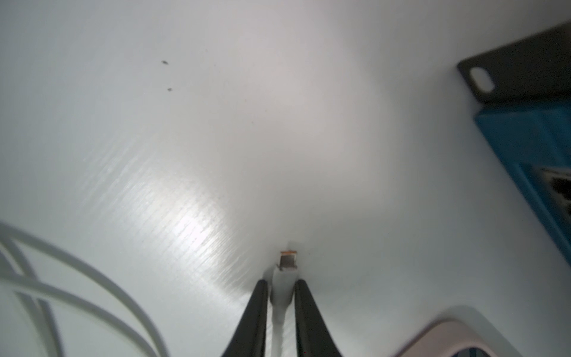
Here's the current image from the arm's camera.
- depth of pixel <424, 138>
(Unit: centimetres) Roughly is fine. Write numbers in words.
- nine centimetres
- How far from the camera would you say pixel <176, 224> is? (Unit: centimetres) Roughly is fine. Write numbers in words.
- nine centimetres
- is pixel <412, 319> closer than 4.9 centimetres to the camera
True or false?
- false
